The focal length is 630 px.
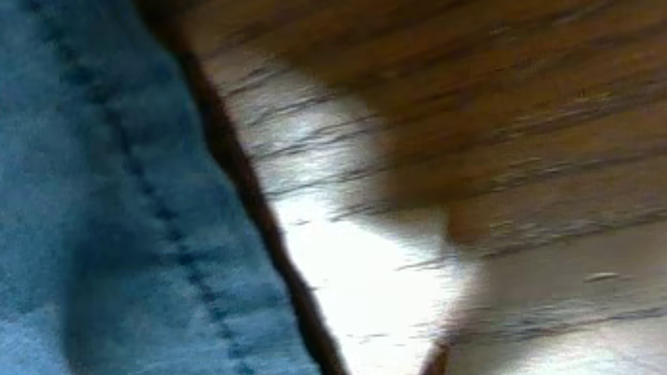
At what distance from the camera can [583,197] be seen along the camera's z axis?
7.7cm

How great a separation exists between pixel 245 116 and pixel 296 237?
0.019 metres

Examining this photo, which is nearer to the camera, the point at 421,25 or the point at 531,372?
the point at 421,25

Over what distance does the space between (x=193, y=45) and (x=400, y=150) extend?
0.091 ft

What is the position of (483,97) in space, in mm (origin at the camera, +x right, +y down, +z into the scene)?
(16, -10, 72)

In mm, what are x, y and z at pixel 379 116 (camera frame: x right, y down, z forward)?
(5, -8, 75)

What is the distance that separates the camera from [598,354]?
88 mm

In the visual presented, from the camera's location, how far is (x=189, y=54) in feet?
0.243

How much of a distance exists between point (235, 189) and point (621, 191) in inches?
1.81

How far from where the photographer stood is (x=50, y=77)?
0.078m

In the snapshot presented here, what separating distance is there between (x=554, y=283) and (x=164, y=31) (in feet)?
0.190

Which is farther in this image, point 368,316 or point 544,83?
point 368,316

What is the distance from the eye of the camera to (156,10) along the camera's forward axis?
0.072 meters

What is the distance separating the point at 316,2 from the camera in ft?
0.227

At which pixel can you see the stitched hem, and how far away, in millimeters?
(210, 304), 94 millimeters

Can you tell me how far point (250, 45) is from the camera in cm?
7.2

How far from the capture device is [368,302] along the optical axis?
0.090 m
